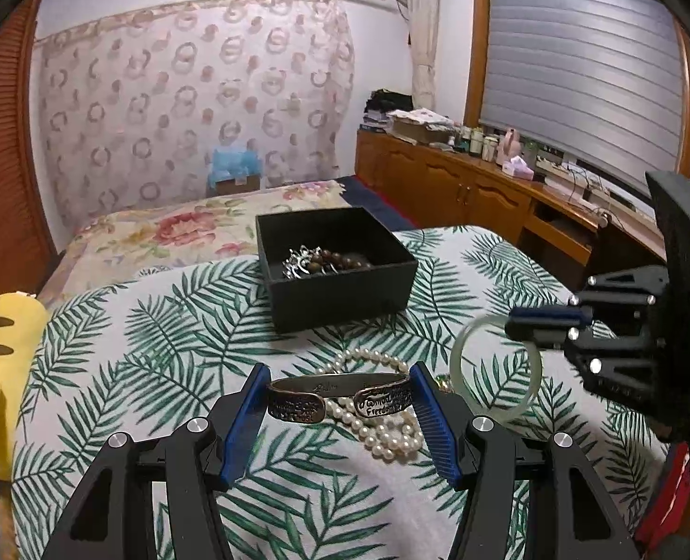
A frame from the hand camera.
How far does the camera sit from the wooden cabinet located at x=459, y=187, in metres?
1.45
How far from the camera would you say the black box located at x=341, y=295 is, in metres?
0.24
Could you work out the distance between point x=257, y=177 and the floral bedspread located at x=177, y=234, in metres?
1.00
How much distance lies between the black box located at x=341, y=295 and point x=338, y=125, point to point, in metres?
2.17
